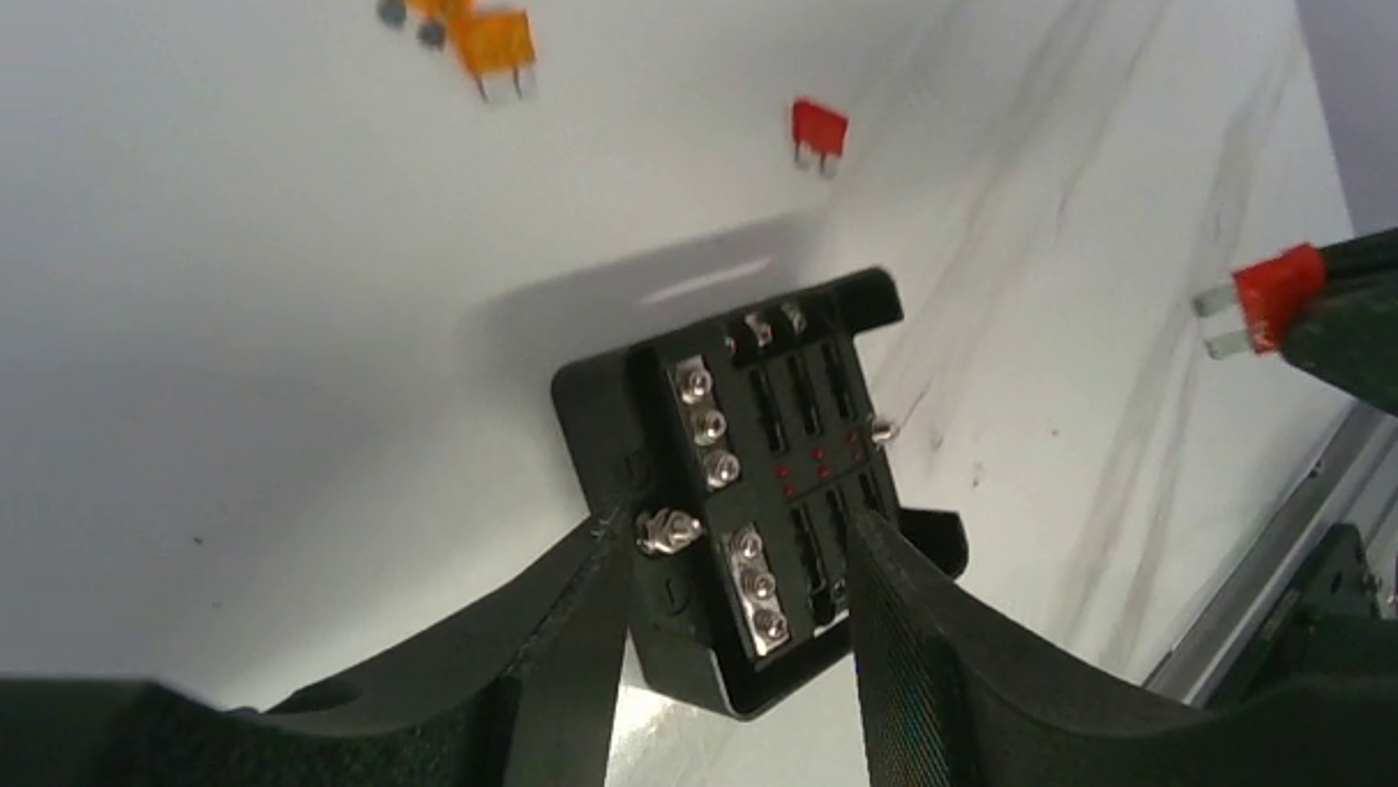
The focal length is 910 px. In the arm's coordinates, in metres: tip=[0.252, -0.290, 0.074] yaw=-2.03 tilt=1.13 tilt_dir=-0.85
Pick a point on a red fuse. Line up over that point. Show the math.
Red fuse: at (817, 130)
Going straight down, the gripper lands at: (521, 518)
Gap right in the image ≈ 0.088 m
Gap up in the image ≈ 0.113 m
Image right, in the arm's axes = (cos(yaw), sin(yaw)) = (cos(-2.03), sin(-2.03)) = (-0.443, -0.896)
Image up, in the arm's axes = (-sin(yaw), cos(yaw)) = (0.896, -0.443)
Move = gap right * image right + gap up * image up = 0.088 * (-0.443, -0.896) + 0.113 * (0.896, -0.443) = (0.062, -0.129) m
Target = tip + move = (0.252, -0.290) + (0.062, -0.129) = (0.314, -0.419) m
Distance to move = sqrt(0.062^2 + (-0.129)^2) = 0.143 m
Lined up before moving (within 0.02 m)? 0.143 >= 0.02, so no
